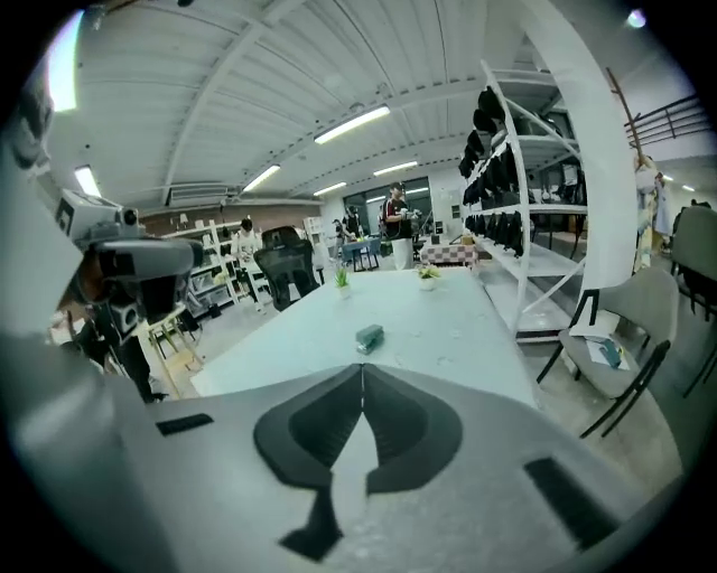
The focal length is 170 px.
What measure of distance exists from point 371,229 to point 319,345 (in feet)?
18.10

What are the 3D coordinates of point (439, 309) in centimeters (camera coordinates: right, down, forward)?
(20.0, 7.0, 40.1)

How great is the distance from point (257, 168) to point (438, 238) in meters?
4.03

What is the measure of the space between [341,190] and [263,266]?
16.148 feet

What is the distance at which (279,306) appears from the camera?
1.56m

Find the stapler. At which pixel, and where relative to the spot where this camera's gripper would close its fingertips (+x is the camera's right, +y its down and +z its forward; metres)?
(370, 336), offset (0.025, 0.049, 0.200)

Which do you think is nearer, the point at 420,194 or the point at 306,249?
the point at 306,249

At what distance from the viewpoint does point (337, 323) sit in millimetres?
433

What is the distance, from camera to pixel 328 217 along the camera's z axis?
582.7cm

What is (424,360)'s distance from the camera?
258mm

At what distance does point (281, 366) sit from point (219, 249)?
4301mm

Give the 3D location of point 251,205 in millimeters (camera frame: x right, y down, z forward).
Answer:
(-3204, -2248, 4211)

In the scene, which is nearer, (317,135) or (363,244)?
(317,135)

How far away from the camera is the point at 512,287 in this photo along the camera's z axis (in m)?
1.56

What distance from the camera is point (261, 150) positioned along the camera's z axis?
2.44m

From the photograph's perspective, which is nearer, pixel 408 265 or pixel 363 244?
pixel 408 265

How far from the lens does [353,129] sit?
99.79 inches

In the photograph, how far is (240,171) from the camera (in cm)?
289.3
